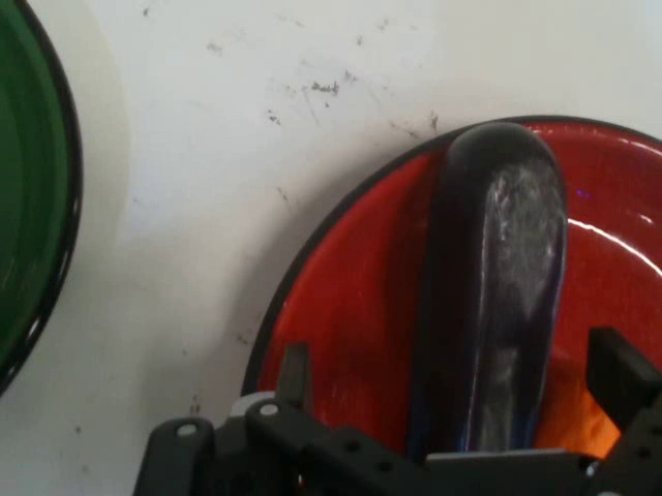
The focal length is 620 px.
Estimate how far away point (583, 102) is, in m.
0.289
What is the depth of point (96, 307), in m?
0.229
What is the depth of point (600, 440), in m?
0.205
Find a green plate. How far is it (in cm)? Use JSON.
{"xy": [27, 206], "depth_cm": 21.5}
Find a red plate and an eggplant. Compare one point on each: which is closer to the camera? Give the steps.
Red plate: pixel (341, 300), depth ≈ 23.2 cm
Eggplant: pixel (497, 278), depth ≈ 20.1 cm
Comparison: 20.1 < 23.2
Answer: eggplant
